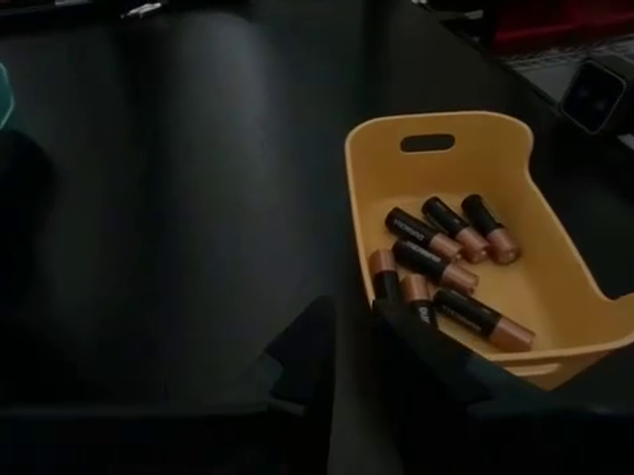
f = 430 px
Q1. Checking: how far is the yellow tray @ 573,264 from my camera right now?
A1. 20.3 cm

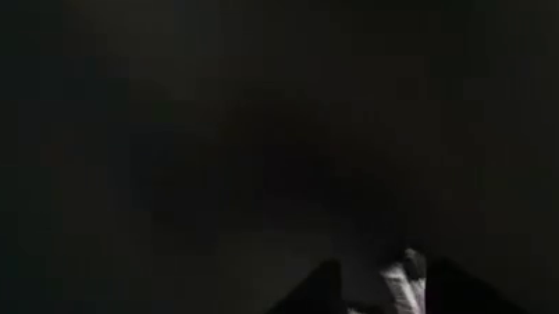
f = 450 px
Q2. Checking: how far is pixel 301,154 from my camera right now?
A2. 18.8 cm

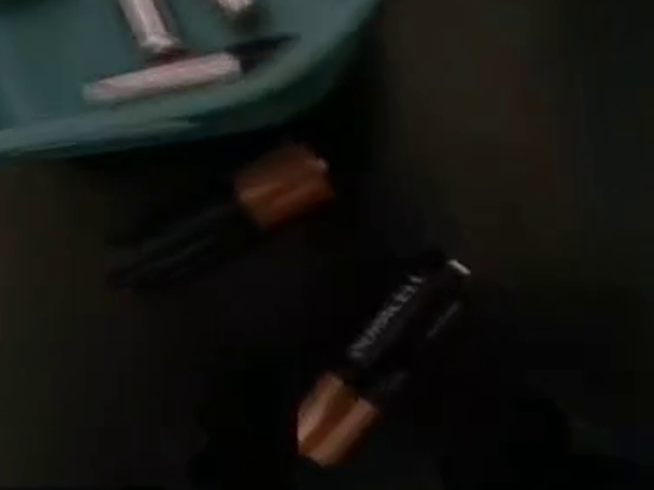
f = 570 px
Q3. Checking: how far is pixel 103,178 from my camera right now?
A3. 13.3 cm

